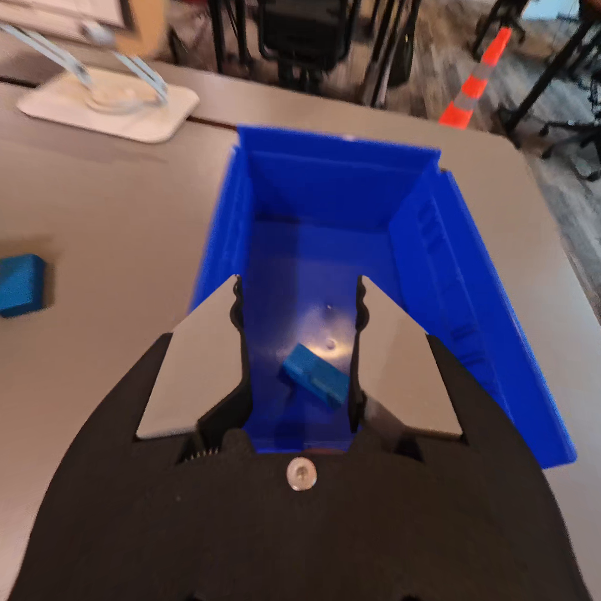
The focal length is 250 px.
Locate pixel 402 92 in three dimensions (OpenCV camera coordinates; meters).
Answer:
(0.945, -1.923, 2.332)

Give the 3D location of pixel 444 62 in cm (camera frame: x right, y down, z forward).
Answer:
(161.1, -267.6, 283.0)

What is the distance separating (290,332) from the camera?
259 mm

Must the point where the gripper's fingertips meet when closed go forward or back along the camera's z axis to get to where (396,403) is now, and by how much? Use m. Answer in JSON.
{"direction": "back", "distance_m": 0.085}

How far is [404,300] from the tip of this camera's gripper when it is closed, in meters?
0.187

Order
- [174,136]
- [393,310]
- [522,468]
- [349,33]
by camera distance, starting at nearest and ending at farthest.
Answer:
[522,468] → [393,310] → [174,136] → [349,33]

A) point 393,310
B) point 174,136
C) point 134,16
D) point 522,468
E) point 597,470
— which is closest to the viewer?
point 522,468

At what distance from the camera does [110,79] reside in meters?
0.441

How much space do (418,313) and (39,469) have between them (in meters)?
0.347

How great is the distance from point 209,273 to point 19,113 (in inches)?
19.34

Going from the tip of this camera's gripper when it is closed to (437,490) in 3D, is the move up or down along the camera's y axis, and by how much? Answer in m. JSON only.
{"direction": "down", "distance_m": 0.050}

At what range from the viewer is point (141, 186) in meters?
0.335

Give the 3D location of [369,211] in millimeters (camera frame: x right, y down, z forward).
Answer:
(89, -115, 325)

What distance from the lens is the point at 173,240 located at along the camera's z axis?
29.9 cm

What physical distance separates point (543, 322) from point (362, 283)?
1.043 feet

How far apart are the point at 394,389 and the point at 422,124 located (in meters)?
0.611

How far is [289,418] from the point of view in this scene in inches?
8.70

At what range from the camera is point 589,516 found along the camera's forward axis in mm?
210

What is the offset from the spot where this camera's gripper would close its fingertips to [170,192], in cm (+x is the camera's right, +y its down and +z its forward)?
(-17.4, -13.0, 18.4)

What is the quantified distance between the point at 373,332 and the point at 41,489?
0.262m

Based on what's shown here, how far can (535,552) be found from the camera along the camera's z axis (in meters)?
0.043

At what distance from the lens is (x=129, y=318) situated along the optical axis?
0.249m

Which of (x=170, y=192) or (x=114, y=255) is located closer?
(x=114, y=255)

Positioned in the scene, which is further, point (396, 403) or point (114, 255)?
point (114, 255)

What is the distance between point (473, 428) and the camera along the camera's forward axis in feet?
0.203

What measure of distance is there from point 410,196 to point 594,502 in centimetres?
33.2

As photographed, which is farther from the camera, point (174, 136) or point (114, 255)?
point (174, 136)
